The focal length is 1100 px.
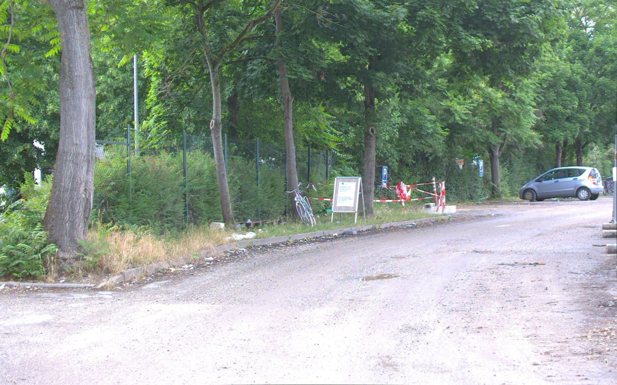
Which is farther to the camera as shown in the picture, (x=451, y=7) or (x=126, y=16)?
(x=451, y=7)

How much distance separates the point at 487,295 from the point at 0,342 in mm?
5732

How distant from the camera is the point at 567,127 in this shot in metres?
60.3

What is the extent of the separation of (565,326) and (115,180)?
8.79m

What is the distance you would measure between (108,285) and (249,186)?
11.0m

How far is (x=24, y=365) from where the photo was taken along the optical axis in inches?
341

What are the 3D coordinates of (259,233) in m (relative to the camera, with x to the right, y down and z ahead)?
(-0.90, 0.86, 21.32)

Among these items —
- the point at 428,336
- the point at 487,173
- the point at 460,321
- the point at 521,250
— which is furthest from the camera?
the point at 487,173

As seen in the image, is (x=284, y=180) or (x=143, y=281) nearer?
(x=143, y=281)

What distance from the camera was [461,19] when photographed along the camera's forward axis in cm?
2819

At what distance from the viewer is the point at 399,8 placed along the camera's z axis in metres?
24.6

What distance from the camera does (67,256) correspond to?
47.2ft

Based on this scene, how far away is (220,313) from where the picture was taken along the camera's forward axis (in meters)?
11.6

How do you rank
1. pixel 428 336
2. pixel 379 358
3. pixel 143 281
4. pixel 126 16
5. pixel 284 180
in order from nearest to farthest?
1. pixel 379 358
2. pixel 428 336
3. pixel 143 281
4. pixel 126 16
5. pixel 284 180

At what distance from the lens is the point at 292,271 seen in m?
15.7

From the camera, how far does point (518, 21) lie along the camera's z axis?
27.0m

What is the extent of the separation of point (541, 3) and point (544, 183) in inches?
987

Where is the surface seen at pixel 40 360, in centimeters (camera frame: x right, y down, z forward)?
(-215, 139, 893)

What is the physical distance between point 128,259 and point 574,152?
187 ft

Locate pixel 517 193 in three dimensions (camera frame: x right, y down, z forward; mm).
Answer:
(9865, 252, 51345)

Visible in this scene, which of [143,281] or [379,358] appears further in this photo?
[143,281]

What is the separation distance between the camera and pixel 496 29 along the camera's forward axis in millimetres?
27164

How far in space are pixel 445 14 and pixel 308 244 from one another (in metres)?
7.16
